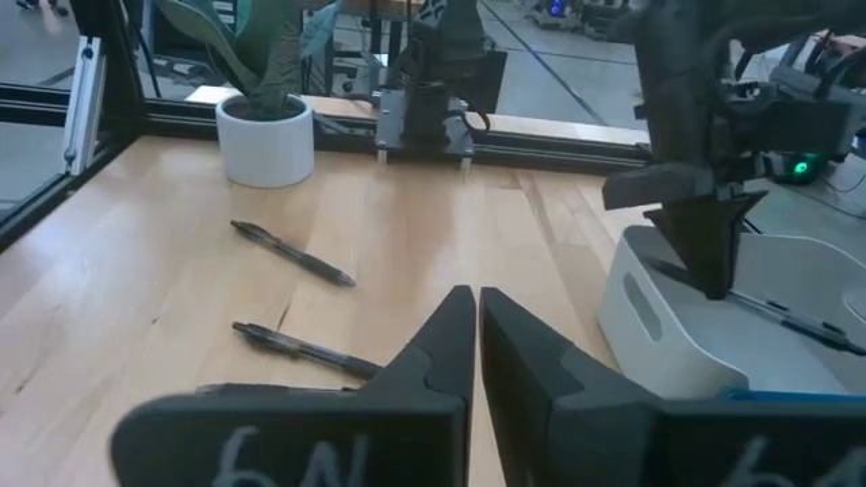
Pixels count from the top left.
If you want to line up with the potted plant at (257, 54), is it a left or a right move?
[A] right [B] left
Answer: [B]
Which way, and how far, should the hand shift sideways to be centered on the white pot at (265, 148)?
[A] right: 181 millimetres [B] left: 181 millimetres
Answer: [B]
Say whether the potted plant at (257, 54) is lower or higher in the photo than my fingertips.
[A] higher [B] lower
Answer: [A]
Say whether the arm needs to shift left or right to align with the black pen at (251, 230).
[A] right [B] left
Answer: [B]
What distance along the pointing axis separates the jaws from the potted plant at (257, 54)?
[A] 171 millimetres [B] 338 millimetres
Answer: [B]
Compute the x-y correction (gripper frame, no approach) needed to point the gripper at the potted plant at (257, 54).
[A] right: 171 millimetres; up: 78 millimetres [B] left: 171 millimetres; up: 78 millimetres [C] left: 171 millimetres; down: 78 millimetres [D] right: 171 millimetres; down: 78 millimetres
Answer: [B]
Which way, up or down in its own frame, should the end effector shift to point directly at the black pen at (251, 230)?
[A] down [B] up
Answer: [A]
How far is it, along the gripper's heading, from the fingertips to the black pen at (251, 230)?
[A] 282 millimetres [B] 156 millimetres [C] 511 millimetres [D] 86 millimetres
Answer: [A]
